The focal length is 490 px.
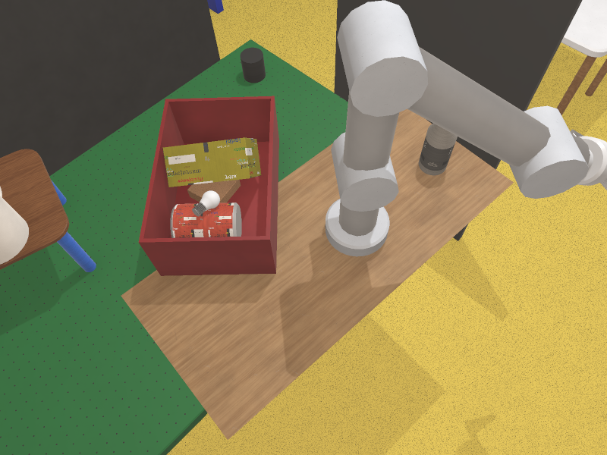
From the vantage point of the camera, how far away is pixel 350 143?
2.106 feet

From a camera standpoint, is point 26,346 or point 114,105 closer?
point 26,346

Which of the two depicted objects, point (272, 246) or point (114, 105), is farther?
point (114, 105)

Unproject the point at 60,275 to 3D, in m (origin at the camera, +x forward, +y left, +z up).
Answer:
(0.846, 0.424, -0.084)

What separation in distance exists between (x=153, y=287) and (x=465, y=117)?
1.855ft

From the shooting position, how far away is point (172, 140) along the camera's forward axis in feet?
2.972

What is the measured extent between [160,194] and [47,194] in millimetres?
172

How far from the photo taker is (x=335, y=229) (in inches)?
32.91

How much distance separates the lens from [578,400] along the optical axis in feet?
4.575

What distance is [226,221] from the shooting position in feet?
2.641

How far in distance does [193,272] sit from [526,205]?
1346 millimetres

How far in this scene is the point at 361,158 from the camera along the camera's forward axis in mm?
652

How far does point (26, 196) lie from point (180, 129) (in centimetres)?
30.4

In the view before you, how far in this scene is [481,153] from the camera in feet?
4.325

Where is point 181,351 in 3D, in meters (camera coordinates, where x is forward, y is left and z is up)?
(0.771, 0.193, -0.197)

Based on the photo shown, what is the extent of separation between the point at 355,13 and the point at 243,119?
1.401ft

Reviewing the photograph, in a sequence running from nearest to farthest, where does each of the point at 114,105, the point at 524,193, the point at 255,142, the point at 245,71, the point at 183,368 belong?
1. the point at 524,193
2. the point at 183,368
3. the point at 255,142
4. the point at 245,71
5. the point at 114,105

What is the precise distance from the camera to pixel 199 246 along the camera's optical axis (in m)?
0.750

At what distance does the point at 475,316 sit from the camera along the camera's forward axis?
153.1 cm

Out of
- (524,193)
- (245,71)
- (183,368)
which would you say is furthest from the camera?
(245,71)

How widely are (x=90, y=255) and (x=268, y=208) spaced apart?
1.150ft

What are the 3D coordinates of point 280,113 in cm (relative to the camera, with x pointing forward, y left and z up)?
(102.5, 4.9, 24.1)
